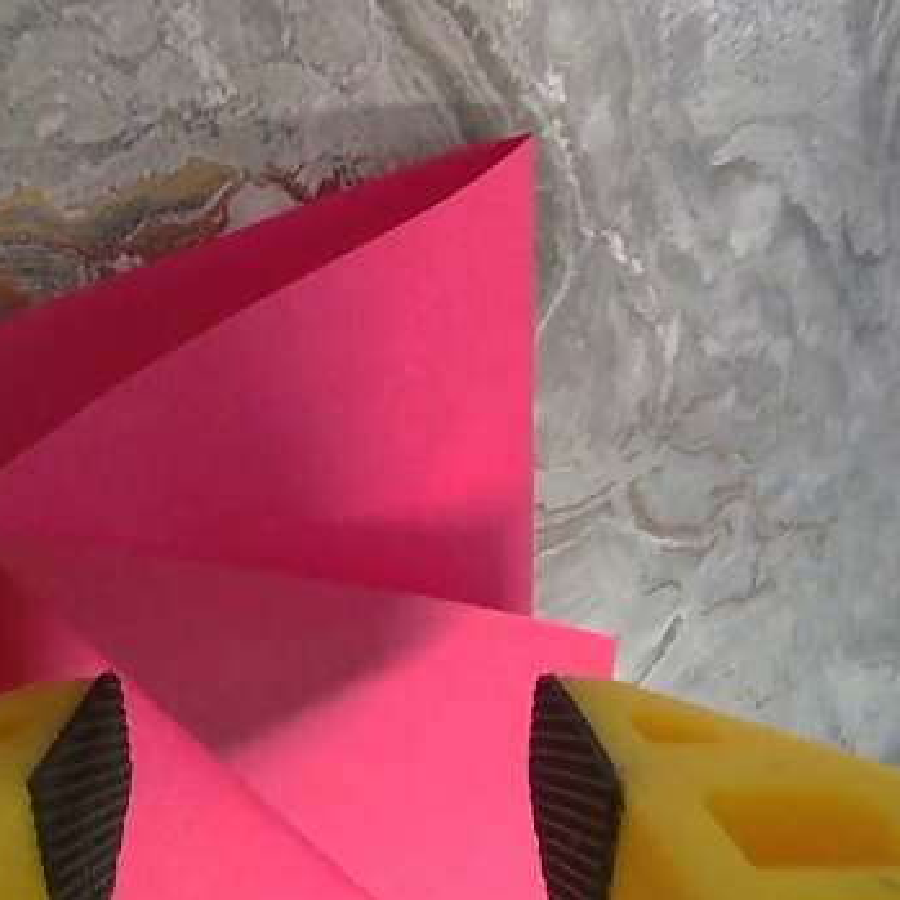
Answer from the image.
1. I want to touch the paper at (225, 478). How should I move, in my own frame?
0.4 in to the left, 0.6 in up and 0.7 in forward to get there.
